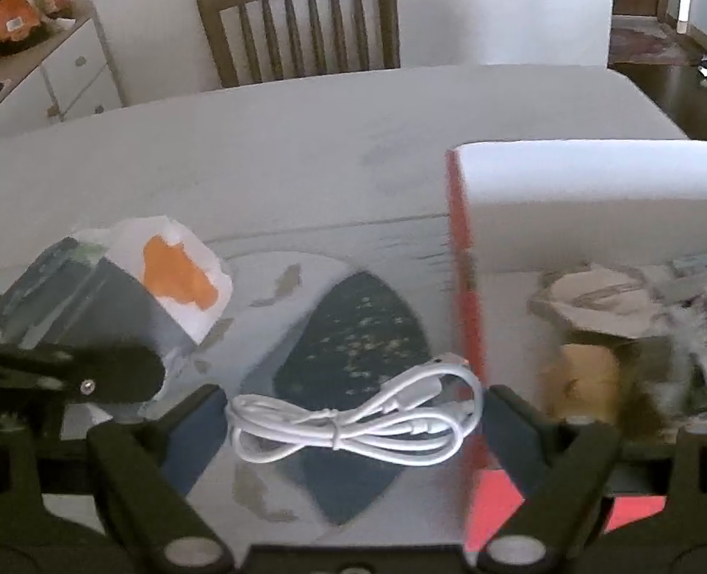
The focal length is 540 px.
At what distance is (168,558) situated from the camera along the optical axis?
0.180 feet

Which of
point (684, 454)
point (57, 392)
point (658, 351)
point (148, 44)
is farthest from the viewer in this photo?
point (148, 44)

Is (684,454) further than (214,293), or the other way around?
(214,293)

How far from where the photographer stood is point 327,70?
4.130 feet

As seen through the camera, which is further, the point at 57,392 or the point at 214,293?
the point at 214,293

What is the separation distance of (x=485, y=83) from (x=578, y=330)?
14.96 inches

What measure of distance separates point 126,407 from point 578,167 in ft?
0.949

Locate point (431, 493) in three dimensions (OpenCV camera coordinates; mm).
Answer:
(43, 114, 286)

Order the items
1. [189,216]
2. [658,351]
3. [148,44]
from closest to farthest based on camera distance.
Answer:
1. [658,351]
2. [189,216]
3. [148,44]

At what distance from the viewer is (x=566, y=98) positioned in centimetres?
55.9

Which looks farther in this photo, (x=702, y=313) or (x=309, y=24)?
(x=309, y=24)

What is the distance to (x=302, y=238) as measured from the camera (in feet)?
1.466

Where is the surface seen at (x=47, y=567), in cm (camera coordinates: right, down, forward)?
(-3.5, 3.2, 4.9)

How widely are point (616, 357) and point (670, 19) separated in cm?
314.7

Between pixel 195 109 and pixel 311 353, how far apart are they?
422mm

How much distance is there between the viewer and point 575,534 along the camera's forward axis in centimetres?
6.1

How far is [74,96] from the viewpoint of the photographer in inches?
41.70

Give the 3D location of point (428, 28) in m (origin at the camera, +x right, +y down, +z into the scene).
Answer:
(0.179, -0.620, 1.206)

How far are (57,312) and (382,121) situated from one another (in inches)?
17.87

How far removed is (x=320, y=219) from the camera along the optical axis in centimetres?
46.1

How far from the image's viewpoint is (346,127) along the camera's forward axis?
0.562 metres

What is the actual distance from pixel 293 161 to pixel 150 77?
972 mm

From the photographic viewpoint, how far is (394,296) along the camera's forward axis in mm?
391
